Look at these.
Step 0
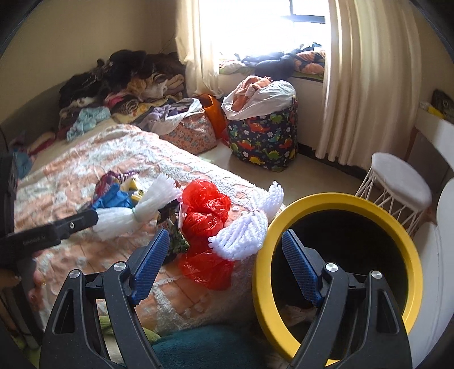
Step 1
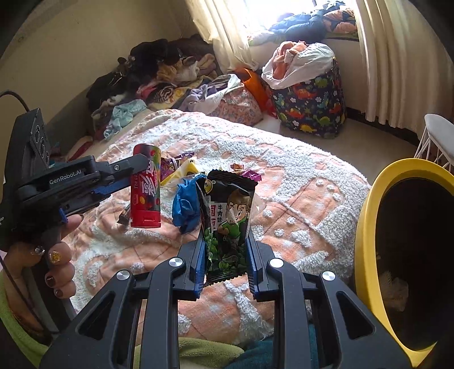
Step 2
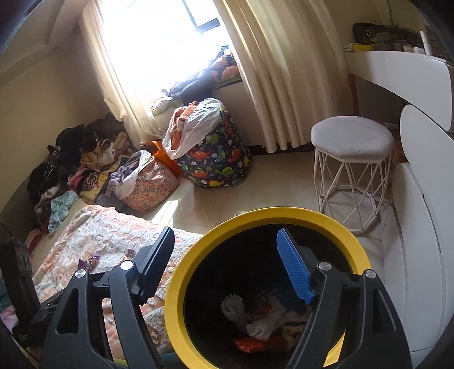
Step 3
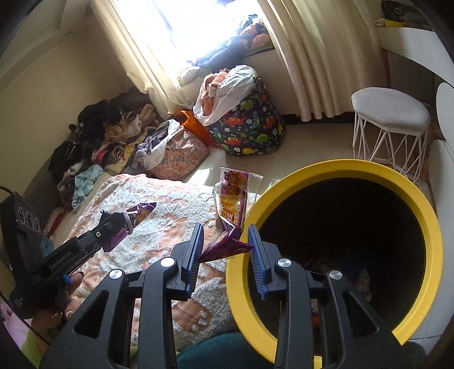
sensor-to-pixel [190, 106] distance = 157.7 cm.
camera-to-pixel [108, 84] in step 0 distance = 112.9 cm.
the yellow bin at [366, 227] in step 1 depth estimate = 11.6 cm.
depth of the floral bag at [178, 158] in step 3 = 135.9 cm.
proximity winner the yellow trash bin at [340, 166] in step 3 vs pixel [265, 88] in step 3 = The yellow trash bin at [340, 166] in step 3.
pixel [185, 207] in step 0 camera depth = 21.2 cm.
